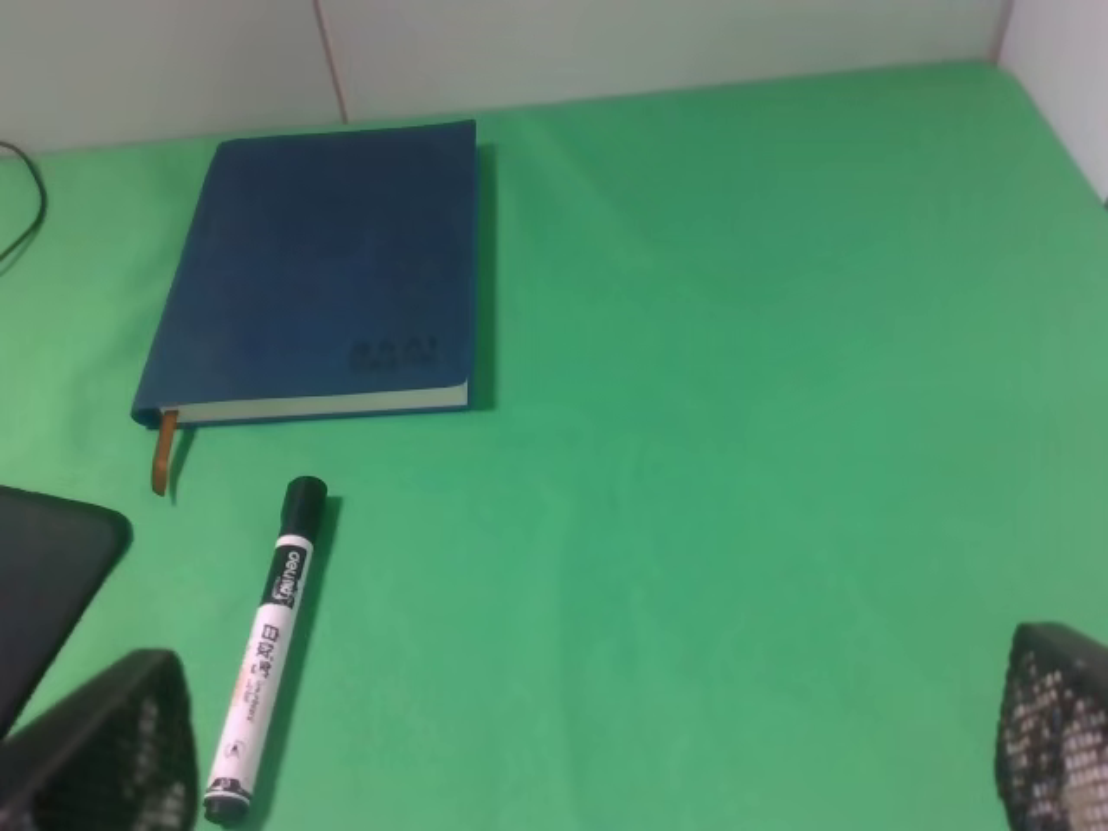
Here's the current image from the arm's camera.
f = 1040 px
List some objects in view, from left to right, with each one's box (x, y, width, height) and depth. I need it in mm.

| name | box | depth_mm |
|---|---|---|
| dark blue notebook | [132, 121, 346, 307] | 544 |
| black and white marker | [203, 476, 124, 350] | 358 |

